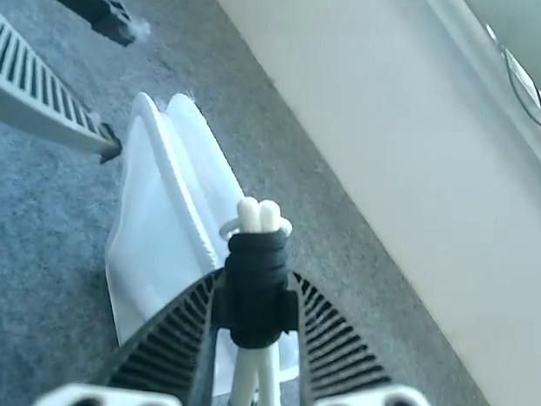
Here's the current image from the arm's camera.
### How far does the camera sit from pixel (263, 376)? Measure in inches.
4.7

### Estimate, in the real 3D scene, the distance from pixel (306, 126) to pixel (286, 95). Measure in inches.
2.2

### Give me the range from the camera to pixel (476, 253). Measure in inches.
21.0

